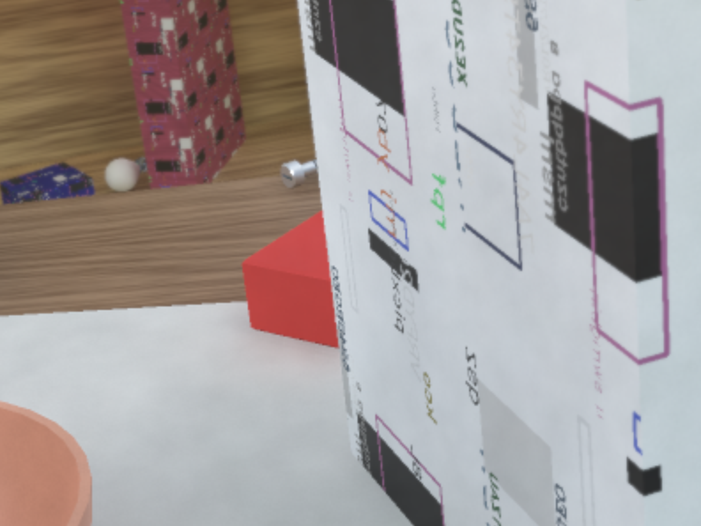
* **the spot at column 595, row 303 / the spot at column 330, row 425 distance (cm):** 23.5
* **the spot at column 595, row 303 depth (from camera) (cm):** 39.2
* **sensor-to-spot at column 250, row 275 distance (cm):** 67.5
* **the spot at column 330, row 425 depth beyond the spot at column 422, row 183 (cm):** 14.1
* **the spot at column 397, row 158 or the spot at column 680, row 174 nearer camera:** spot at column 680, row 174
* **the spot at column 66, row 443 camera depth (cm):** 50.5
* **the spot at column 422, row 183 to the spot at column 680, row 174 dist (cm):** 11.7
